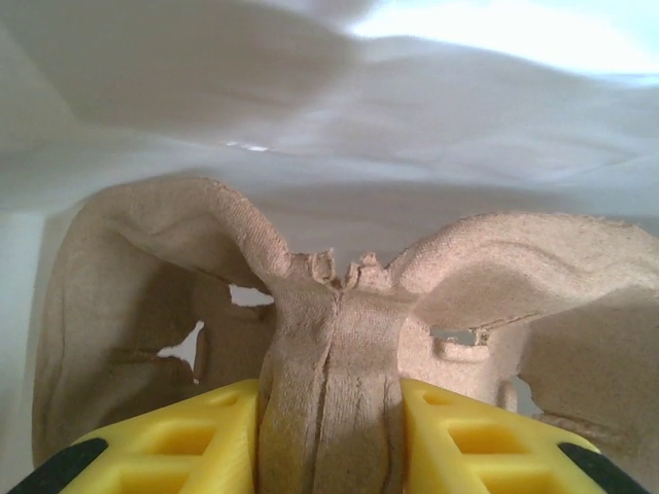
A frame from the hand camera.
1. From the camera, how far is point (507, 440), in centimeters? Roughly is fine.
about 7 cm
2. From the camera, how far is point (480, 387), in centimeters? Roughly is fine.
about 12 cm
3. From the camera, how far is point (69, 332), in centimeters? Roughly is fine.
about 11 cm
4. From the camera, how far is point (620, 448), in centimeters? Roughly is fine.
about 11 cm
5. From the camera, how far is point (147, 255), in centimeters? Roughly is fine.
about 12 cm
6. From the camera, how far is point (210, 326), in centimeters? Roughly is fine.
about 12 cm
